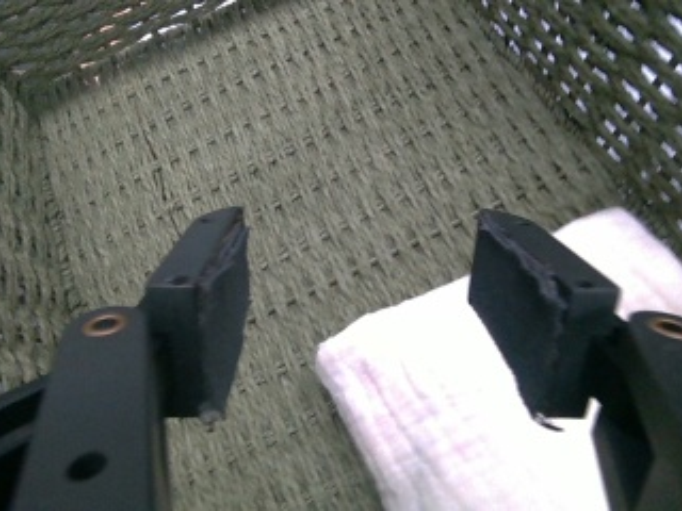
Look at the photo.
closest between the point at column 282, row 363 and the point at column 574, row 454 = point at column 574, row 454
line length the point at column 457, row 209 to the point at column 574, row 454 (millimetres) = 108
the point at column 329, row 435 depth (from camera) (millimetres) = 186
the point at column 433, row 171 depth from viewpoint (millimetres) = 221
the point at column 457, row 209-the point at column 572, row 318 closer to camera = point at column 572, row 318
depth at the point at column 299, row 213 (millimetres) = 222
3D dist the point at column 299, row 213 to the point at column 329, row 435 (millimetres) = 100
